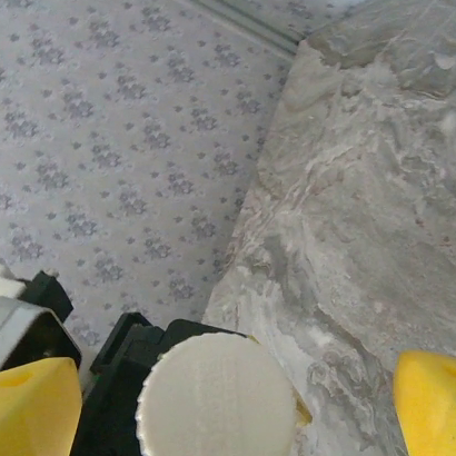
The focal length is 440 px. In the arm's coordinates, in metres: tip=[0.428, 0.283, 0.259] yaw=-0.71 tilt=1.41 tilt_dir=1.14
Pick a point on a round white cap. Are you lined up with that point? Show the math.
Round white cap: pixel (216, 413)
Spot straight below the gripper: right of the image
Error right in the image ≈ -0.023 m
Error up in the image ≈ 0.000 m
Image right, in the arm's axes = (cos(yaw), sin(yaw)) = (cos(-0.71), sin(-0.71)) = (0.758, -0.652)
Image up, in the arm's axes = (-sin(yaw), cos(yaw)) = (0.652, 0.758)
Move = error right × image right + error up × image up = -0.023 × (0.758, -0.652) + 0.000 × (0.652, 0.758) = (-0.017, 0.015) m
New position = tip + move = (0.428, 0.283) + (-0.017, 0.015) = (0.411, 0.298) m
Length of the move = √((-0.017)² + 0.015²) = 0.023 m
Lined up (within 0.02 m)? 0.023 ≥ 0.02, so no
